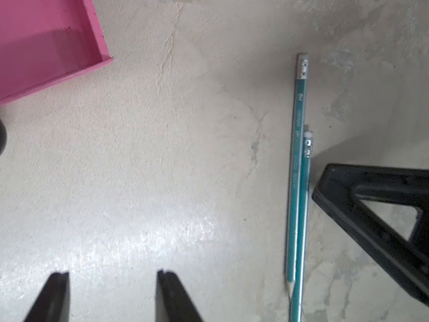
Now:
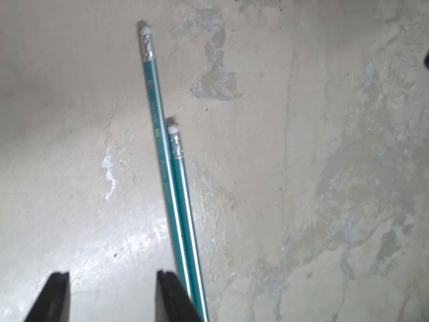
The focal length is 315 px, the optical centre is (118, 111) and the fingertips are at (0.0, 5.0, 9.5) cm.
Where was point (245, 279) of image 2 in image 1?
[329, 264]
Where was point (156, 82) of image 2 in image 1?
[304, 96]
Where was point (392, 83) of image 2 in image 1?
out of view
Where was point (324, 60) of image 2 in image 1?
[416, 112]
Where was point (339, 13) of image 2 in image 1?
out of view
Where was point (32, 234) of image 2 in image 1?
[192, 187]
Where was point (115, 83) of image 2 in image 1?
[272, 89]
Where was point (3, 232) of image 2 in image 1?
[173, 179]
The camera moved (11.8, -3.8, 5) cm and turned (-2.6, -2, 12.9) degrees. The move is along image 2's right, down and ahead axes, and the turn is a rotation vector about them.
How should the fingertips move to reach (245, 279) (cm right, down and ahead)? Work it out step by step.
Match in image 1: (329, 264)
Lens distortion: small
Without the rotation = (329, 264) rotated by (2.6, 2, -12.9) degrees = (369, 198)
Shift in x = 369 - 245 = 124 px
Pixels from centre = 369 - 118 = 251 px
Depth = (focal length * move right - pixels from centre * move ahead) / shift = (315 * 11.8 - 251 * 5) / 124 = (3717 - 1255) / 124 = 2462 / 124 = 19.9 cm
Right of the camera: about 8.0 cm
Down from the camera: about 9.9 cm
From the fingertips = (right, down, depth) - fingertips = (8.0, 9.9, 19.9) - (0.0, 5.0, 9.5) = (8.0, 4.9, 10.4) cm
Between the fingers? no
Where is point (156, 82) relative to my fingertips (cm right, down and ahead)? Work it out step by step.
Match in image 1: (304, 96)
Lens distortion: small
Without the rotation = (304, 96) rotated by (2.6, 2, -12.9) degrees = (310, 38)
Shift in x = 310 - 156 = 154 px
Pixels from centre = 310 - 118 = 192 px
Depth = (focal length * move right - pixels from centre * move ahead) / shift = (315 * 11.8 - 192 * 5) / 154 = (3717 - 960) / 154 = 2757 / 154 = 17.9 cm
Right of the camera = (x - centre x) * depth / focal length = (156 - 118) * 17.9 / 315 = 2.2 cm
Down from the camera = (y - centre y) * depth / focal length = (82 - 111) * 17.9 / 315 = -1.6 cm
From the fingertips = (right, down, depth) - fingertips = (2.2, -1.6, 17.9) - (0.0, 5.0, 9.5) = (2.2, -6.6, 8.4) cm
Between the fingers? no
